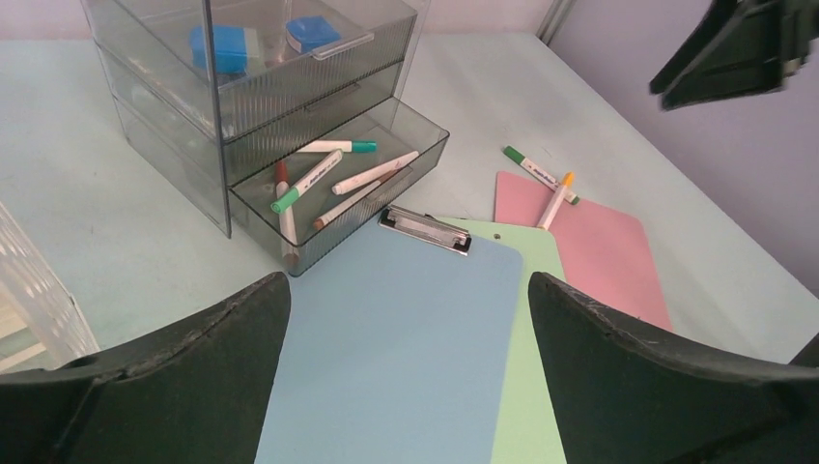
Compared with the jaws, the marker at (331, 159) is off to the left.
Only counting the approach direction, the marker at (331, 159) is forward of the fingertip plane by 26.7 cm.
